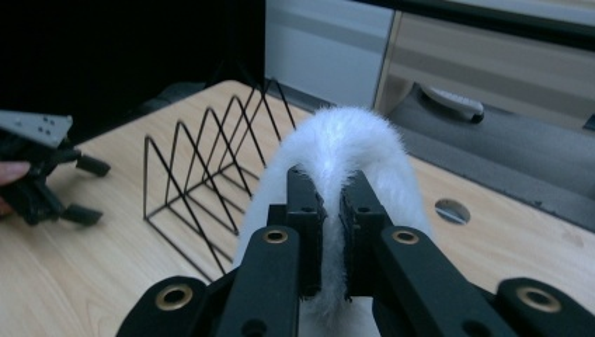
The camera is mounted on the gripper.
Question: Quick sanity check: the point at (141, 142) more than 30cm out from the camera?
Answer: yes

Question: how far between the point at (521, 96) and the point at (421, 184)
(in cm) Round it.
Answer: Around 104cm.

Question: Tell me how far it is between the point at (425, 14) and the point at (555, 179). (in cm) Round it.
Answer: 108cm or so.

